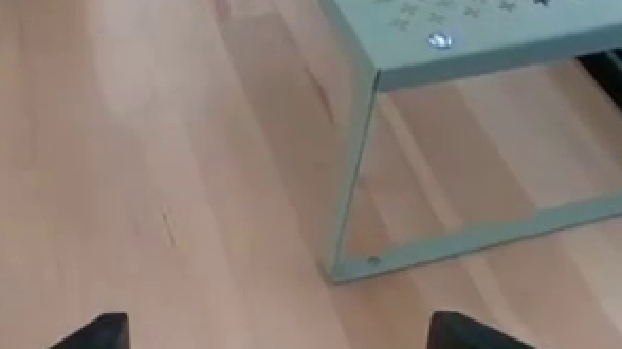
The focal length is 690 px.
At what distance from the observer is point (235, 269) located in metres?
0.380

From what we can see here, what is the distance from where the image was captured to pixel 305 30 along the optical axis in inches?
20.51

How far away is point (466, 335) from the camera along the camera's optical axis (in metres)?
0.098

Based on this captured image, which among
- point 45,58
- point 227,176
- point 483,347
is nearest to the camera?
point 483,347

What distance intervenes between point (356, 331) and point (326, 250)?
0.047m

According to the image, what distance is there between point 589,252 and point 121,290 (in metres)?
0.267

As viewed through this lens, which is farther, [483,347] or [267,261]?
[267,261]

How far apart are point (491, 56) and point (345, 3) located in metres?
0.062

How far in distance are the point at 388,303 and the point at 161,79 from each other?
22.0cm

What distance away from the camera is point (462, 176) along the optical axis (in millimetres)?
444

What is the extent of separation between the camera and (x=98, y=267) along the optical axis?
371mm

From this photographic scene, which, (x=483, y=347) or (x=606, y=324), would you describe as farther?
(x=606, y=324)

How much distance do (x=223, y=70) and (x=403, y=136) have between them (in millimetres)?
132

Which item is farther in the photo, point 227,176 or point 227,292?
point 227,176

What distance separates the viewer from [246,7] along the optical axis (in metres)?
0.534

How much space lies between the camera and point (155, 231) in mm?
390

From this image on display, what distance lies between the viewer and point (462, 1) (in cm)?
29.9

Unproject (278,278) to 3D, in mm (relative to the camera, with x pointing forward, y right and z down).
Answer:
(379, -19, 57)

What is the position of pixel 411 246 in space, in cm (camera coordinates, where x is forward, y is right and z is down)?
(40.3, 5.6, 4.2)

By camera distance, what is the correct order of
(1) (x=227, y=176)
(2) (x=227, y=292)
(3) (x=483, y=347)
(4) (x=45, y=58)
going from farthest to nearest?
(4) (x=45, y=58) > (1) (x=227, y=176) > (2) (x=227, y=292) > (3) (x=483, y=347)

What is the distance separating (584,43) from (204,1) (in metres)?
0.314

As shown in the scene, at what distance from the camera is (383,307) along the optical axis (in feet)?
1.231

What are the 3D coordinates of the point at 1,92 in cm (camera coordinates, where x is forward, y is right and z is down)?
(45.0, -21.1, -5.7)
